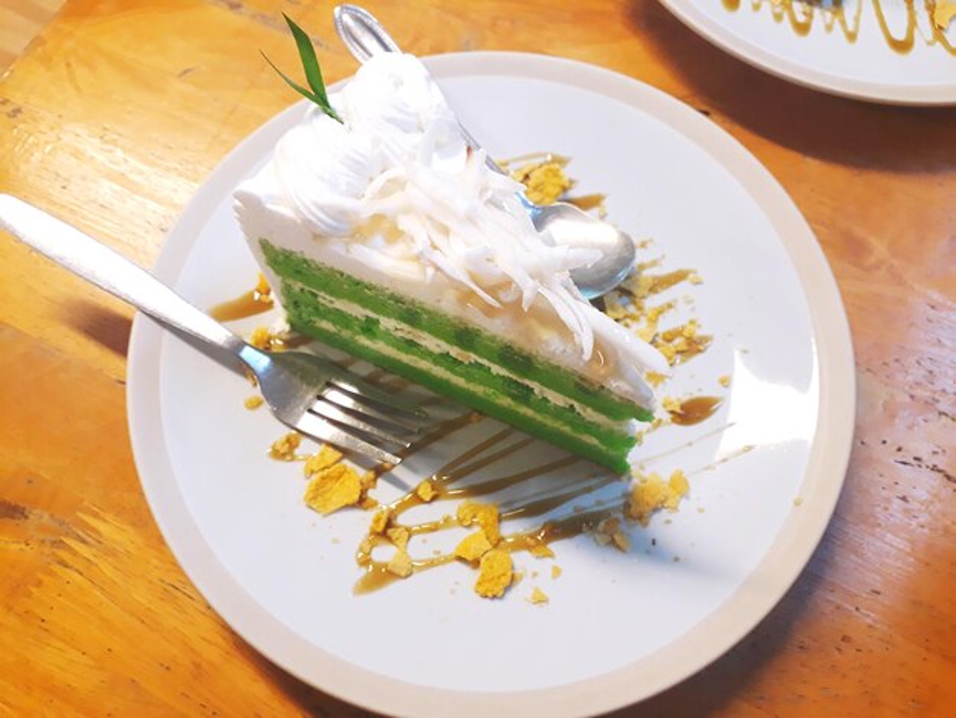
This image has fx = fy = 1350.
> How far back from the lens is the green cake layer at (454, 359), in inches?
14.6 inches.
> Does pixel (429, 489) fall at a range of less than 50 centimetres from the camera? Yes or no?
Yes.
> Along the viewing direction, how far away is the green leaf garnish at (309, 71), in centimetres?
33.5 centimetres.
